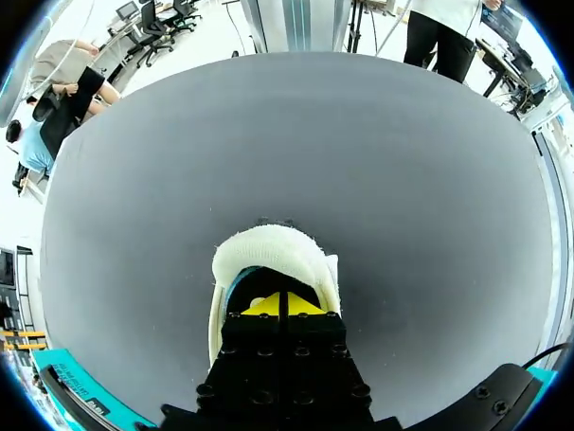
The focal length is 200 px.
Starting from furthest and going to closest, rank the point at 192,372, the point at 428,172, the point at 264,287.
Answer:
the point at 428,172 > the point at 192,372 > the point at 264,287

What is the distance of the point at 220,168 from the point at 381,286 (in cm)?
21.4

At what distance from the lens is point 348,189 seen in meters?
0.20

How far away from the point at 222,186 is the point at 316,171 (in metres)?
0.10

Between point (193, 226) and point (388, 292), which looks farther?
point (193, 226)

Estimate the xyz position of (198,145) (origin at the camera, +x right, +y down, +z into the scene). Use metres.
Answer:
(-0.114, -0.091, 0.229)

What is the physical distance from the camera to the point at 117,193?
0.746 feet

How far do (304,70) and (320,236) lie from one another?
253mm

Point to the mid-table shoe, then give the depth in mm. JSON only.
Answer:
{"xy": [267, 252], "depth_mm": 79}

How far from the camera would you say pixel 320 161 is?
0.686 ft

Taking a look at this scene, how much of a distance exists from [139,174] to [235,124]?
0.16 m

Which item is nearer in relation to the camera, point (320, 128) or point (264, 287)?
point (264, 287)

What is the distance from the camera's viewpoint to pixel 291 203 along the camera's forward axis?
20.0cm

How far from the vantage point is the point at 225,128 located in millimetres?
232

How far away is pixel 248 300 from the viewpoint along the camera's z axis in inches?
4.26

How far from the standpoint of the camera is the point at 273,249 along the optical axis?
7.8 cm

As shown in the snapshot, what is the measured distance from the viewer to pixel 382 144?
21.0 centimetres

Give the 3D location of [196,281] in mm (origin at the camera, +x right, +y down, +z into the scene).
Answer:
(-95, 70, 187)
